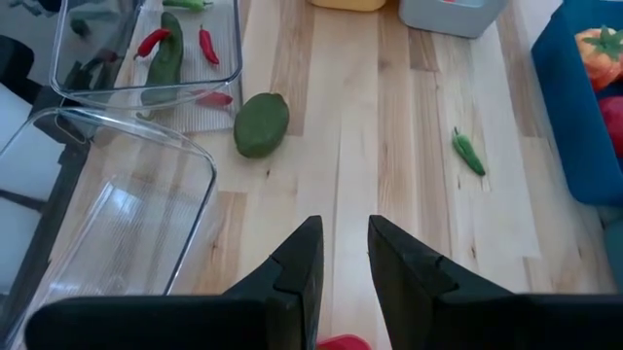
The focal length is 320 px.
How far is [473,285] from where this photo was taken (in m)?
0.061

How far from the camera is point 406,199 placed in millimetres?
346

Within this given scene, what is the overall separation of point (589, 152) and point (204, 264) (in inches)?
16.36

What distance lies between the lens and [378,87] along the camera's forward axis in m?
0.401

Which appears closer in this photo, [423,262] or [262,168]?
[423,262]

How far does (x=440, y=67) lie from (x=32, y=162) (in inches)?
18.88

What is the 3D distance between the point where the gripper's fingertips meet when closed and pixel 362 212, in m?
0.232

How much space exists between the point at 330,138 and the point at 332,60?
0.383 ft

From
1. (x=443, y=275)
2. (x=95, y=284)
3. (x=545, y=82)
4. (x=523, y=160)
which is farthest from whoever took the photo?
(x=545, y=82)

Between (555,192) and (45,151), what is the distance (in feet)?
1.816

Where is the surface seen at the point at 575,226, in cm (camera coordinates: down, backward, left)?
(5.3, -34.7, -28.7)

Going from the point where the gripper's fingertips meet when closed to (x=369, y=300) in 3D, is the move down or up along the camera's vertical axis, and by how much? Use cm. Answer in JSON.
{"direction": "down", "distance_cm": 10.0}

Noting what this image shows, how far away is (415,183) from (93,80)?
0.383 m

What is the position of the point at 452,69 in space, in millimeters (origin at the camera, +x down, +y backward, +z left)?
(-146, -419, -180)

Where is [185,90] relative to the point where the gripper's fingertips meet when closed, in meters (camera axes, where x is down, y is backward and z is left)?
(-0.094, -0.161, 0.124)

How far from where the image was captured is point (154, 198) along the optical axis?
0.329 m

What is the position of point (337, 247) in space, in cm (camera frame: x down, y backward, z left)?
(7.0, -32.2, -2.1)

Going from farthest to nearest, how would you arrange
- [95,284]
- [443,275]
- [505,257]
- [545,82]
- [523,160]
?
1. [545,82]
2. [523,160]
3. [505,257]
4. [95,284]
5. [443,275]

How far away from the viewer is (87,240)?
30.9 centimetres

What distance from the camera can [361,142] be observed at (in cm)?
37.0

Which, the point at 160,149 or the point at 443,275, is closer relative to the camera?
the point at 443,275

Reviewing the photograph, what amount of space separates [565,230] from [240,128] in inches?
14.43

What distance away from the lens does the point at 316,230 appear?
0.091 m

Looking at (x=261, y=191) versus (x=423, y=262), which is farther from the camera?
(x=261, y=191)

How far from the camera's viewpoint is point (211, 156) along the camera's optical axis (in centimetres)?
35.2

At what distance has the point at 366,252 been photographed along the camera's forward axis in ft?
1.058

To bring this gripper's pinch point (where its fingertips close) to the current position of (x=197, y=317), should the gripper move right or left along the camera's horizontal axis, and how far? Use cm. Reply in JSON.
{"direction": "left", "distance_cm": 2.4}
